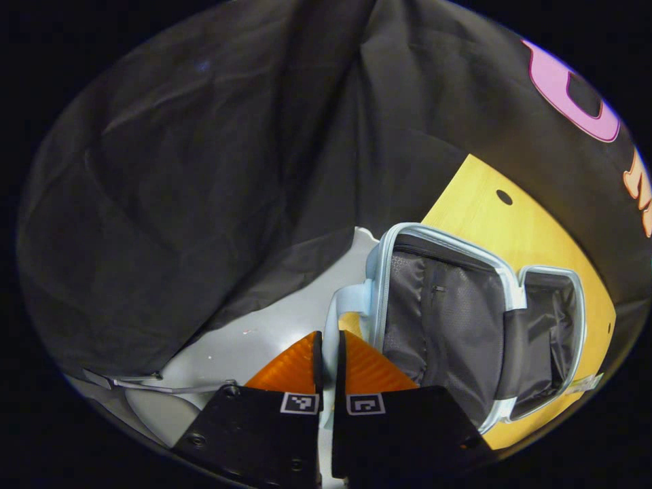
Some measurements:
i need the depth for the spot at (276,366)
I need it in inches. Around 3.5 inches.
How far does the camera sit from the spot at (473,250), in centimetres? Around 17.8 centimetres.
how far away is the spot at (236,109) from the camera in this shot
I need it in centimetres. Around 24.2 centimetres.
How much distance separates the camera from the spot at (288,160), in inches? Around 16.1 inches.
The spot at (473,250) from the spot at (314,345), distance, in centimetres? Around 17.6 centimetres.
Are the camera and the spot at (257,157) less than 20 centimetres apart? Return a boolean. False
